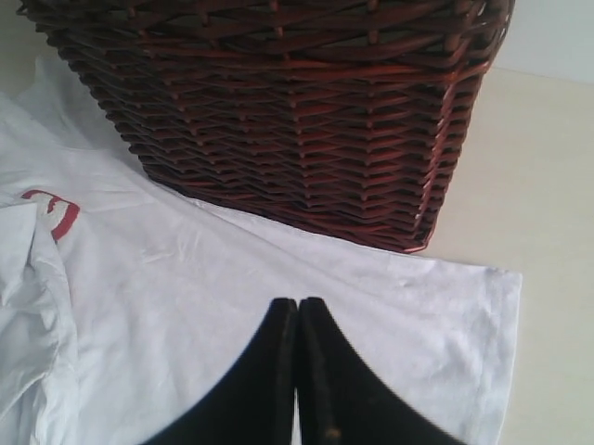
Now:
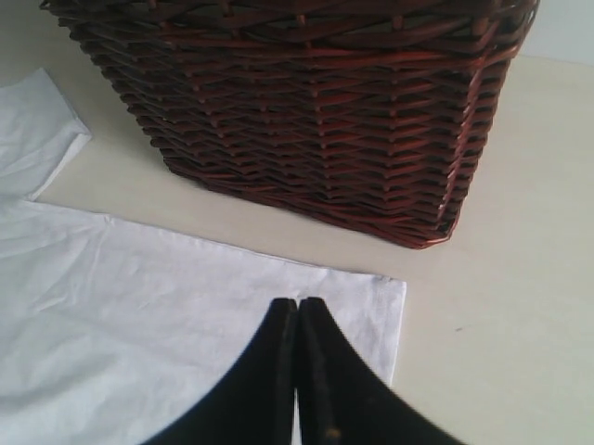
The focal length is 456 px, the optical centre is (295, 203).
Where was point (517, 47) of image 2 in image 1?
[488, 63]
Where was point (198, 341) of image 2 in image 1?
[175, 350]
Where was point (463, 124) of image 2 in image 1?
[437, 136]
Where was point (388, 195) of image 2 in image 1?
[366, 204]
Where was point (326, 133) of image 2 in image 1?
[305, 142]
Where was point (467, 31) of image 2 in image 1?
[440, 47]
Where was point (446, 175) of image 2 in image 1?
[422, 186]
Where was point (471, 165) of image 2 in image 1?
[446, 176]
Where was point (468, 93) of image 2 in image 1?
[442, 106]
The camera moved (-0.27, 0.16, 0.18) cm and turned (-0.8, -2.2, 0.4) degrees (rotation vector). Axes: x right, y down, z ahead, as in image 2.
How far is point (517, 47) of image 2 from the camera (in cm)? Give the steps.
In image 1: (488, 63)
Lens distortion: small
Corrected for the turn = (488, 63) rotated by (0.8, 2.2, -0.4) degrees = (509, 52)
Disparity in x = 509 - 517 = -8 px, too small to triangulate
Estimated depth: about 21.3 cm
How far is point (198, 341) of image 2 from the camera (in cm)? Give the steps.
In image 1: (175, 350)
Lens distortion: small
Corrected for the turn = (175, 350) rotated by (0.8, 2.2, -0.4) degrees = (195, 342)
Disparity in x = 195 - 198 = -3 px, too small to triangulate
Estimated depth: about 36.8 cm
